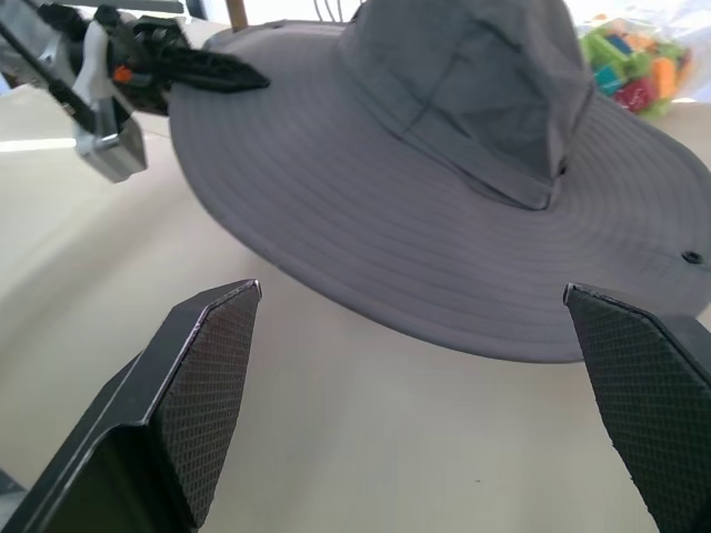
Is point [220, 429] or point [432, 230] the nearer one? Comparing point [220, 429] and point [432, 230], the smaller distance from the camera belongs to point [220, 429].
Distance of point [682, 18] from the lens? Point [682, 18] sits 548 millimeters from the camera.
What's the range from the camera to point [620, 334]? The distance from the camera to point [620, 334] is 81 millimeters.
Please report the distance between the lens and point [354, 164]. The z-distance from the camera to point [354, 164] is 210 millimeters.
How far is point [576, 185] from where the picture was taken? In camera coordinates, point [576, 185] has a depth of 242 millimeters.
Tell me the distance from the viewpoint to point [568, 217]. The camera is separated from point [568, 217] by 225 millimeters.
